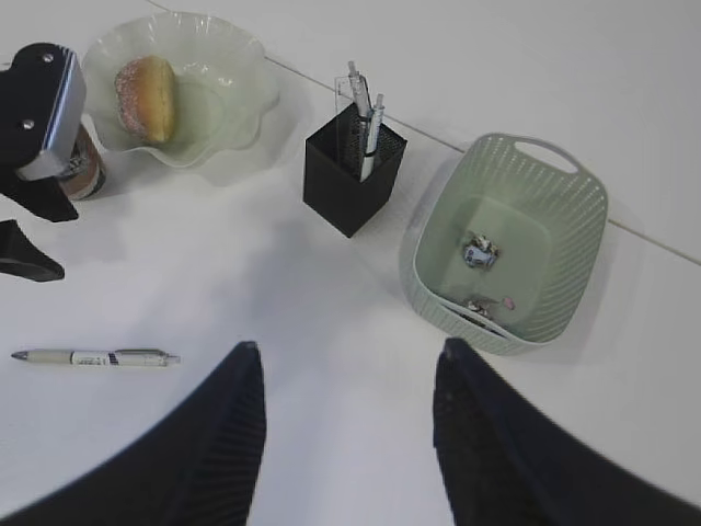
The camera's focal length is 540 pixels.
Quick one: depth of the plate?
about 0.667 m

What's the biggest dimension of the bread?
about 0.101 m

From this vantage point, how far off is the bread?
about 0.584 m

